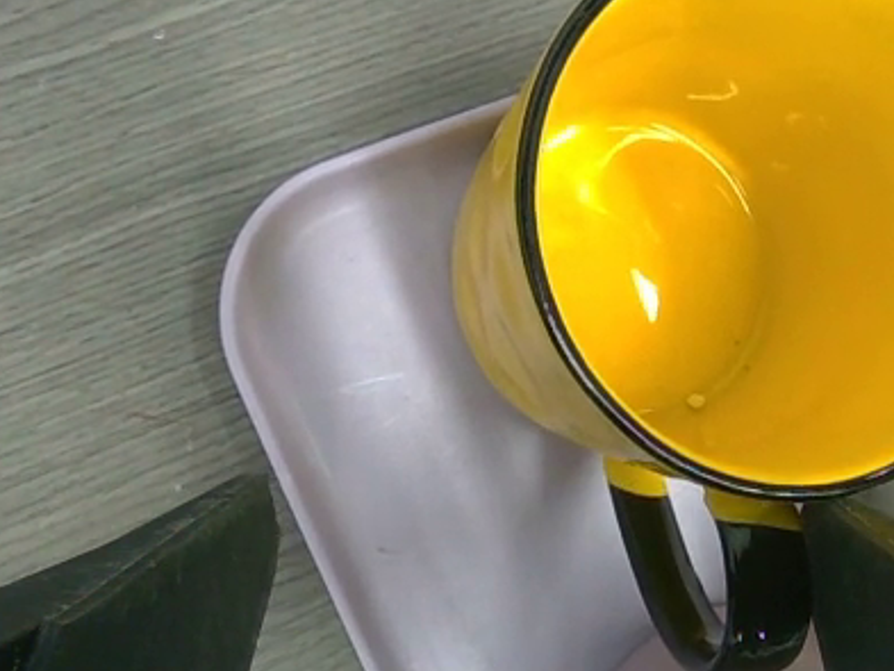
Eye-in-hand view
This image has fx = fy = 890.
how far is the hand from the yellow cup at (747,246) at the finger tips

8.2 centimetres

